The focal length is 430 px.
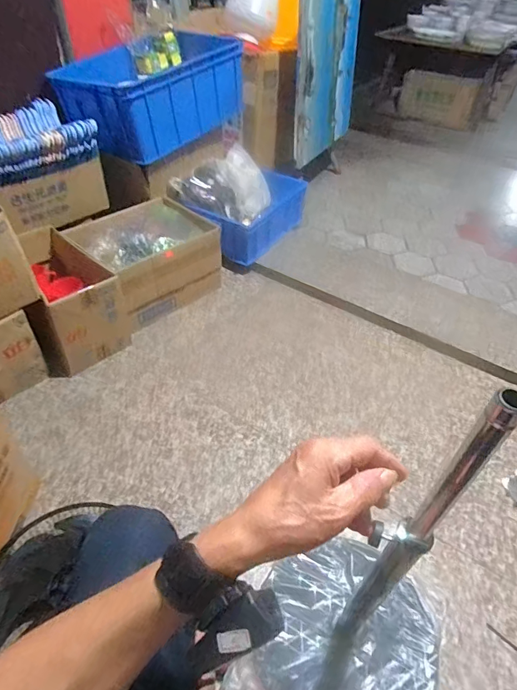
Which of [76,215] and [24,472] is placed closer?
[24,472]

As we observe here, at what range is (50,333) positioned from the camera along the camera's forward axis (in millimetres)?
1113

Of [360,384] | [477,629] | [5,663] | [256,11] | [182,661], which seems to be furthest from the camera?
[256,11]

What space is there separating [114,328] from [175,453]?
0.409 m

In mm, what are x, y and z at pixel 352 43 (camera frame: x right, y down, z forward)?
(406, -1304, 1862)

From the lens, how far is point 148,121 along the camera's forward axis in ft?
4.344

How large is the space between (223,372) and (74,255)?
61.7 cm

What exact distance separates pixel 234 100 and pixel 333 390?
1.176 meters

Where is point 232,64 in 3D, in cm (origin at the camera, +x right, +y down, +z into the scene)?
(-9.2, -97.1, 148.9)

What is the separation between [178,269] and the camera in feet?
4.406

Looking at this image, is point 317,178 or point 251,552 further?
point 317,178

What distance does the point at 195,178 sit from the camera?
1.525m

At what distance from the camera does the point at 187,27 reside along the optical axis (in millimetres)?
1727

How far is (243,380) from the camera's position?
124.1cm

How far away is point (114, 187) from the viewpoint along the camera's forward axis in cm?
139.7

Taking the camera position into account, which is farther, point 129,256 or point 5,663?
point 129,256

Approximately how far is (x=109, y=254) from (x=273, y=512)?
3.756 ft

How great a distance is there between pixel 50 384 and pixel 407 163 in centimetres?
223.5

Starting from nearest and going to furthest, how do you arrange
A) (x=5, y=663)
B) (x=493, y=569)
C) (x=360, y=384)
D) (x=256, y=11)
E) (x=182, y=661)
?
(x=5, y=663) → (x=182, y=661) → (x=493, y=569) → (x=360, y=384) → (x=256, y=11)

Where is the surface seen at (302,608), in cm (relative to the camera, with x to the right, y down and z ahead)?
(8.3, 49.3, 78.8)

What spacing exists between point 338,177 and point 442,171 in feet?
2.330

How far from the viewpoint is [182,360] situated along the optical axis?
1.286m

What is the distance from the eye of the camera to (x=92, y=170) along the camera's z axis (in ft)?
4.311
